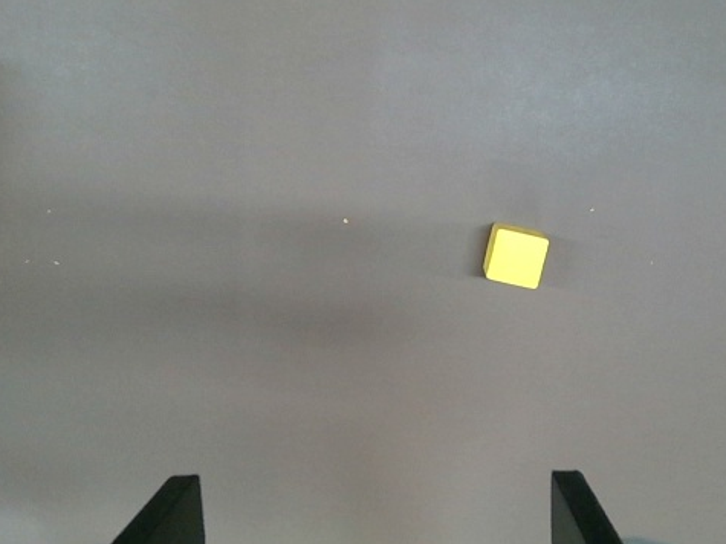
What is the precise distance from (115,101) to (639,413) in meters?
0.631

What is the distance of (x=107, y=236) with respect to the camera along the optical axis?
0.647 m

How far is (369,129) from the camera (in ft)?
1.913

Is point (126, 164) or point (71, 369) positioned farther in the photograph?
point (71, 369)

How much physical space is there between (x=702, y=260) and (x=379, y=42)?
385 millimetres

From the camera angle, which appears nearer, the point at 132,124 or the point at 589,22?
the point at 589,22

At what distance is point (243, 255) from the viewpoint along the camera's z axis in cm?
63.0

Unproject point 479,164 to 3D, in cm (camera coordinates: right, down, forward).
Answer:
(11.5, -10.6, 57.5)

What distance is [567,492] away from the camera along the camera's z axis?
137mm

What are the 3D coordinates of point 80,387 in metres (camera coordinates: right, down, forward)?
(-0.315, 0.129, 0.692)

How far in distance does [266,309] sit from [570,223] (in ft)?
1.074

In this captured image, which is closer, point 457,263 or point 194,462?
point 457,263

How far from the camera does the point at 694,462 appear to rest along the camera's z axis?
1.999 feet

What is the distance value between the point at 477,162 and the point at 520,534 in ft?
1.374

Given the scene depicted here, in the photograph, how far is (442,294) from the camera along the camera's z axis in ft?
1.999

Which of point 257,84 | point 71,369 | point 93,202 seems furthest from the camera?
point 71,369

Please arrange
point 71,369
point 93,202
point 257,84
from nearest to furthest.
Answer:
point 257,84
point 93,202
point 71,369

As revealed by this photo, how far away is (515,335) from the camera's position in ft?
1.993

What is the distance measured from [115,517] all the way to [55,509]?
73mm

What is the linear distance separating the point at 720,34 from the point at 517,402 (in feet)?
1.352

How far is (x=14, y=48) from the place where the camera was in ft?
2.020

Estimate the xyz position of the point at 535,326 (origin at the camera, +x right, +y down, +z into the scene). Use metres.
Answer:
(0.180, 0.056, 0.602)

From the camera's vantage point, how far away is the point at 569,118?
553mm
